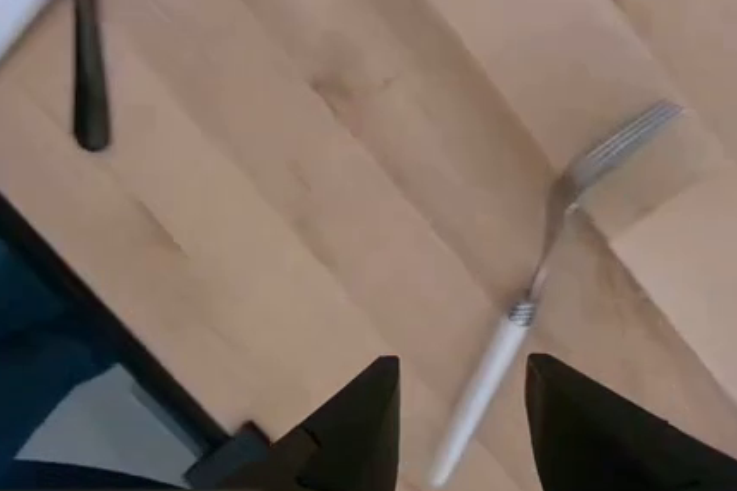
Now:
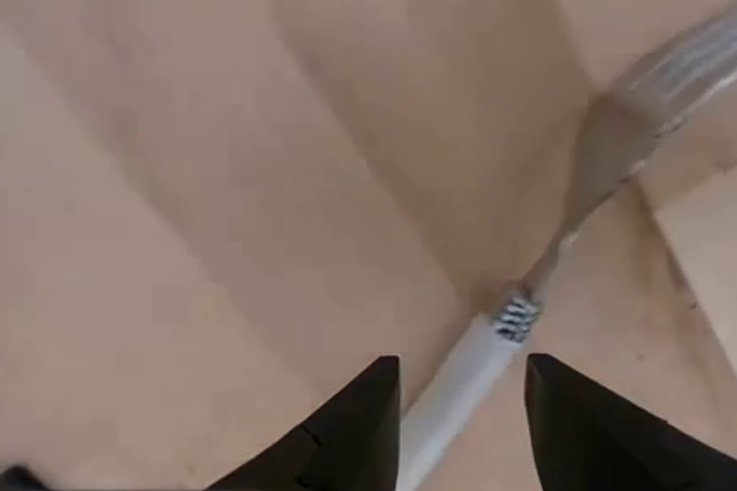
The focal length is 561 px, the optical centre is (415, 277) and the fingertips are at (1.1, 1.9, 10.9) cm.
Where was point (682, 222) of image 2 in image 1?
[628, 248]
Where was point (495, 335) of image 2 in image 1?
[511, 323]
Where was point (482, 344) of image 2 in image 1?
[504, 327]
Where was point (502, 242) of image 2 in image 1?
[510, 265]
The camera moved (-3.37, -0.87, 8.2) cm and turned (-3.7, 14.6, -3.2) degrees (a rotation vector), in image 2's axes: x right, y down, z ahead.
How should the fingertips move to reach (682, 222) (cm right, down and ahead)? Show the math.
Same point in image 1: (628, 248)
Lens distortion: small
With the camera's turn undone = (628, 248) rotated by (3.7, -14.6, 3.2) degrees = (479, 222)
Parallax in x = 479 − 682 = -203 px
Pixels from centre = 479 − 415 = 64 px
Depth = (focal length × move right − pixels from centre × move ahead) ÷ parallax = (561 × (-3.37) − 64 × 8.2) ÷ (-203) = (-1890.57 − 524.8) ÷ (-203) = -2415.37 ÷ (-203) = 11.9 cm
Right of the camera = (x − centre x) × depth ÷ focal length = (682 − 415) × 11.9 ÷ 561 = 5.7 cm
Down from the camera = (y − centre y) × depth ÷ focal length = (222 − 277) × 11.9 ÷ 561 = -1.2 cm
Offset = (right, down, depth) − fingertips = (5.7, -1.2, 11.9) − (1.1, 1.9, 10.9) = (4.6, -3.1, 1.0) cm
Would closing now pinch that exact spot? no
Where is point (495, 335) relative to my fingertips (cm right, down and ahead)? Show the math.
Same point in image 1: (511, 323)
Lens distortion: small
With the camera's turn undone = (511, 323) rotated by (3.7, -14.6, 3.2) degrees = (365, 287)
Parallax in x = 365 − 495 = -130 px
Pixels from centre = 365 − 415 = -50 px
Depth = (focal length × move right − pixels from centre × move ahead) ÷ parallax = (561 × (-3.37) − (-50) × 8.2) ÷ (-130) = (-1890.57 − (-410)) ÷ (-130) = -1480.57 ÷ (-130) = 11.4 cm
Right of the camera = (x − centre x) × depth ÷ focal length = (495 − 415) × 11.4 ÷ 561 = 1.6 cm
Down from the camera = (y − centre y) × depth ÷ focal length = (335 − 277) × 11.4 ÷ 561 = 1.2 cm
Offset = (right, down, depth) − fingertips = (1.6, 1.2, 11.4) − (1.1, 1.9, 10.9) = (0.5, -0.7, 0.5) cm
Would closing now pinch that exact spot? maybe
